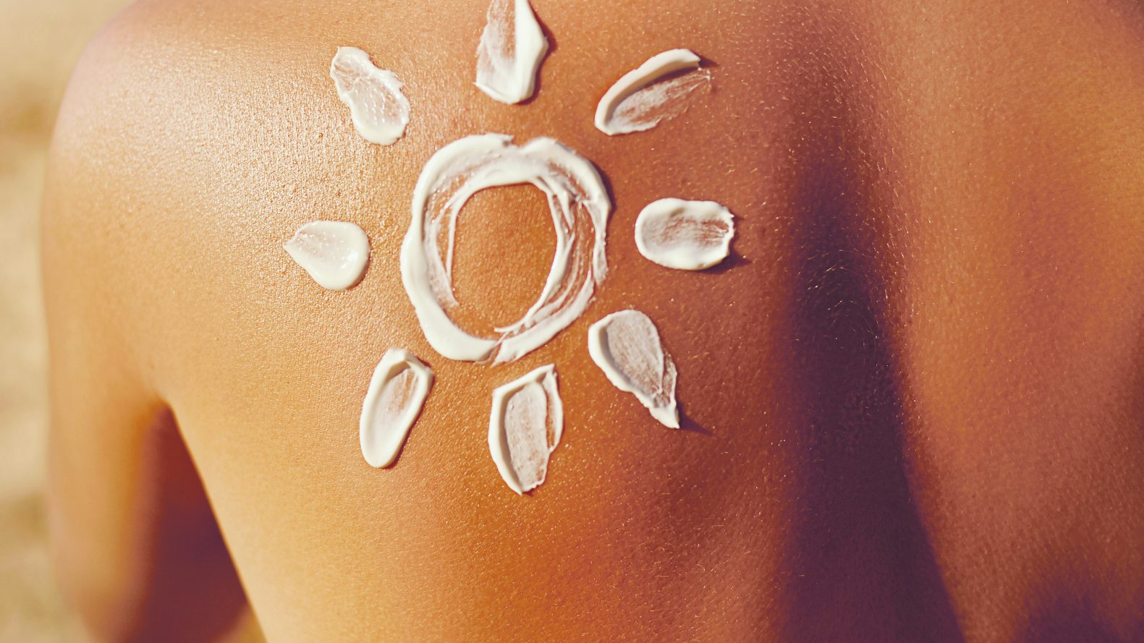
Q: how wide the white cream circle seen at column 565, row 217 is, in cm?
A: 5.5 cm
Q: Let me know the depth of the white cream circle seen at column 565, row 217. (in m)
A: 0.468 m
